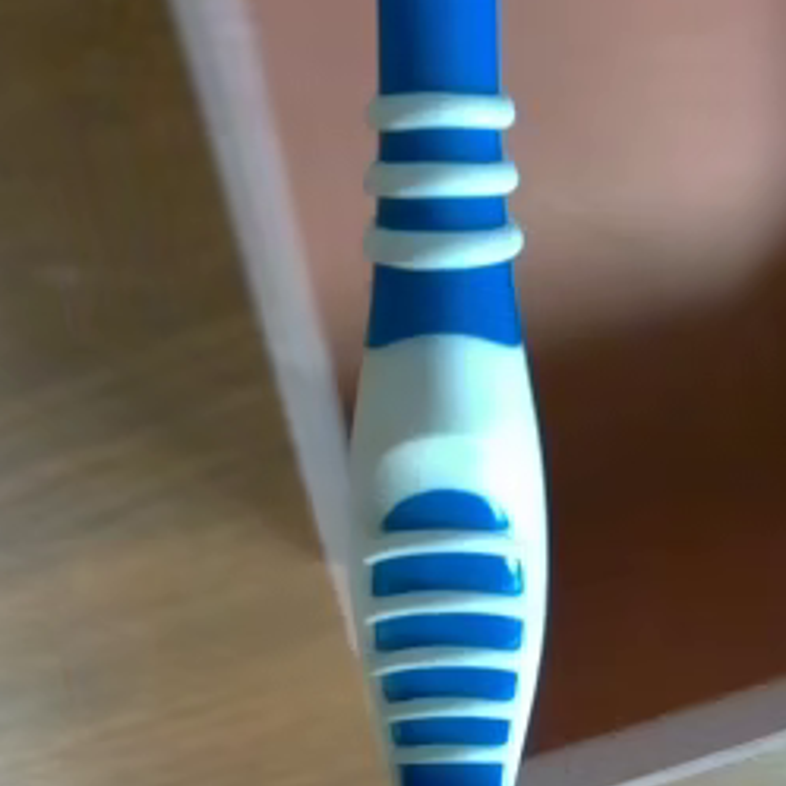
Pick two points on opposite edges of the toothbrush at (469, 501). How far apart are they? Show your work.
Real size ≈ 1.4 cm
Edge pixels: (355, 501), (544, 501)
Apparent size = 544 - 355 = 189 px
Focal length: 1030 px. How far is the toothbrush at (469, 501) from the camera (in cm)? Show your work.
Depth = focal length * real size / apparent size = 1030 * 1.4 / 189 = 7.6 cm
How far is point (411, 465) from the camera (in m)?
0.076
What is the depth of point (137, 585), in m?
0.248
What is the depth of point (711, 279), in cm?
24.7
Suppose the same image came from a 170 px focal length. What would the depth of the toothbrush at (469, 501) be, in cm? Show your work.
Depth = focal length * real size / apparent size = 170 * 1.4 / 189 = 1.3 cm
